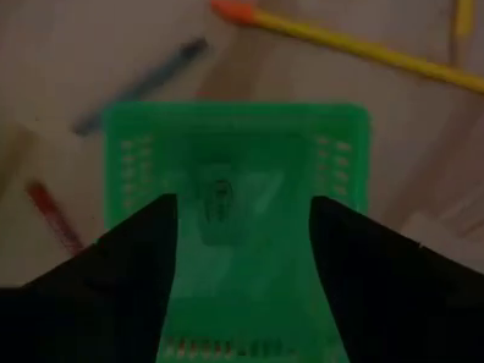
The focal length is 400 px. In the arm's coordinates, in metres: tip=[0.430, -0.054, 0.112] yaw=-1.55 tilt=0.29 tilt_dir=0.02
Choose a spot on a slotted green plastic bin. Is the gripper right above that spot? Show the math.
Slotted green plastic bin: at (245, 158)
Spot straight below the gripper: (232, 171)
Offset right in the picture ≈ 0.007 m
Offset up in the picture ≈ 0.007 m
Picture right, in the arm's axes = (cos(yaw), sin(yaw)) = (cos(-1.55), sin(-1.55)) = (0.021, -1.000)
Picture up, in the arm's axes = (-sin(yaw), cos(yaw)) = (1.000, 0.021)
Move = offset right × picture right + offset up × picture up = 0.007 × (0.021, -1.000) + 0.007 × (1.000, 0.021) = (0.007, -0.007) m
Target = tip + move = (0.430, -0.054) + (0.007, -0.007) = (0.437, -0.061) m
Distance to move = √(0.007² + (-0.007)²) = 0.010 m
Lined up (within 0.02 m)? 0.010 < 0.02, so yes
